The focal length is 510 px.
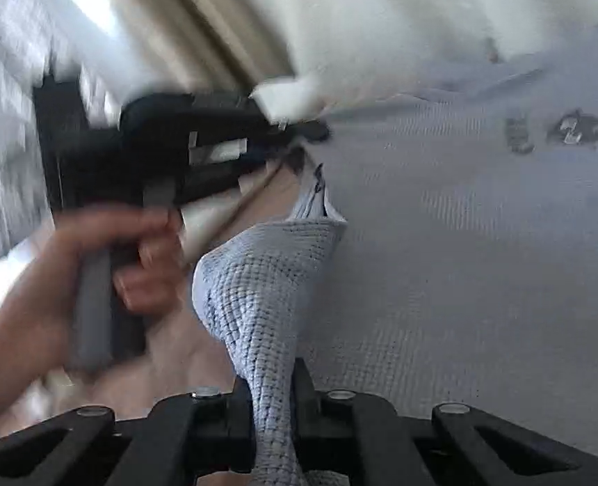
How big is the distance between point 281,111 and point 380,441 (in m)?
0.55

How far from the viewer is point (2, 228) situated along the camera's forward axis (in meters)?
0.93

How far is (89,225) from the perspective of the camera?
0.840ft

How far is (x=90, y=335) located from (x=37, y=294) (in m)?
0.05

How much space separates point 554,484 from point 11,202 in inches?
42.50

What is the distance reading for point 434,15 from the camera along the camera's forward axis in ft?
2.28

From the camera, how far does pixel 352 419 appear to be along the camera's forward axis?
9.2 centimetres

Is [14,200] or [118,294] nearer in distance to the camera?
[118,294]

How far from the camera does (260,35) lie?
1.29 m

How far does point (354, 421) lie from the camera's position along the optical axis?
90 mm

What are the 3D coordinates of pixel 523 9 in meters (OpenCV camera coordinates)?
(0.285, -0.293, 0.570)

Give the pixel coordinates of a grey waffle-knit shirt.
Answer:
[589,262]

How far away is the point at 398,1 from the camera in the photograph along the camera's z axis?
71.1 cm

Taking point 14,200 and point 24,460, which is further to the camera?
point 14,200

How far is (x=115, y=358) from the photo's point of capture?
23.2 centimetres

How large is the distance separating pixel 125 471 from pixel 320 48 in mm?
869

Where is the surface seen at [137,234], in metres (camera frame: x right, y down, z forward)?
(-0.083, -0.004, 0.260)

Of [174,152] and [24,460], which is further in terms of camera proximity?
[174,152]
